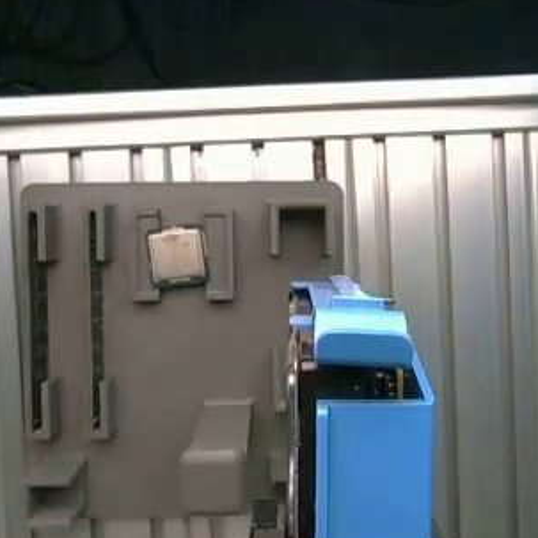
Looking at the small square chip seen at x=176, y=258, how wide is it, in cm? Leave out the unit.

3

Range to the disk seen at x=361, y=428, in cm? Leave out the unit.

11

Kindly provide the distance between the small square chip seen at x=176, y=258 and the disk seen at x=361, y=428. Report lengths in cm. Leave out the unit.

34

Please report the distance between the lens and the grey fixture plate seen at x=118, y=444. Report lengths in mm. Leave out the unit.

455

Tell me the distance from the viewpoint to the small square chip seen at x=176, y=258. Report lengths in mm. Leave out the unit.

441

